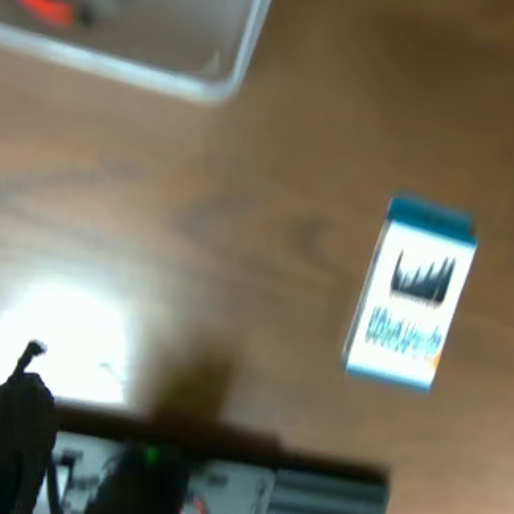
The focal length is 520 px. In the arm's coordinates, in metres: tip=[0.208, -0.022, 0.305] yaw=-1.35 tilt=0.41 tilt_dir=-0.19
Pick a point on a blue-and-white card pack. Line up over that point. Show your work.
Blue-and-white card pack: at (424, 252)
Where the gripper would land: (229, 247)
Offset right in the picture: about 0.154 m
Offset up in the picture: about -0.002 m
Picture right, in the arm's axes = (cos(yaw), sin(yaw)) = (cos(-1.35), sin(-1.35)) = (0.219, -0.976)
Picture up, in the arm's axes = (-sin(yaw), cos(yaw)) = (0.976, 0.219)
Move = offset right * picture right + offset up * picture up = 0.154 * (0.219, -0.976) + (-0.002) * (0.976, 0.219) = (0.032, -0.151) m
Goal = tip + move = (0.208, -0.022) + (0.032, -0.151) = (0.240, -0.173) m
Distance to move = sqrt(0.032^2 + (-0.151)^2) = 0.154 m
Lined up before the move (within 0.02 m)? 0.154 >= 0.02, so no
